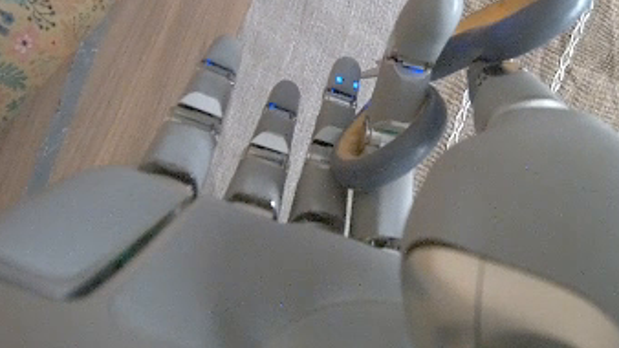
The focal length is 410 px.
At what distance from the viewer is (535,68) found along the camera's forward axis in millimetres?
480

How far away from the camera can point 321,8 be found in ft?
1.66

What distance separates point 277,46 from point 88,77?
0.27 meters

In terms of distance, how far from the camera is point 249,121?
53.8cm

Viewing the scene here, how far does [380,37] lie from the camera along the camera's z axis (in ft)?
1.64

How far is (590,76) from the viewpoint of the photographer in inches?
18.55

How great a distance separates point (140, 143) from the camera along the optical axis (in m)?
0.41

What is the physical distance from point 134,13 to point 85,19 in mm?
80

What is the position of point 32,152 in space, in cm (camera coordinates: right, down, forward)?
(-16.3, -1.4, 27.8)

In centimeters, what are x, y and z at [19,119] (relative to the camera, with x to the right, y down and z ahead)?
(-15.6, -3.0, 25.3)

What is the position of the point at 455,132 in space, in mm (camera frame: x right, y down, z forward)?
(192, -50, 507)

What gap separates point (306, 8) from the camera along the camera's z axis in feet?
1.67

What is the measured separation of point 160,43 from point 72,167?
11.0cm

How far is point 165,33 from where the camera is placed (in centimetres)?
35.8

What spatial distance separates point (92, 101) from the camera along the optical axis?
0.31 m

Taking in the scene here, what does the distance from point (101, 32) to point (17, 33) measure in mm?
85
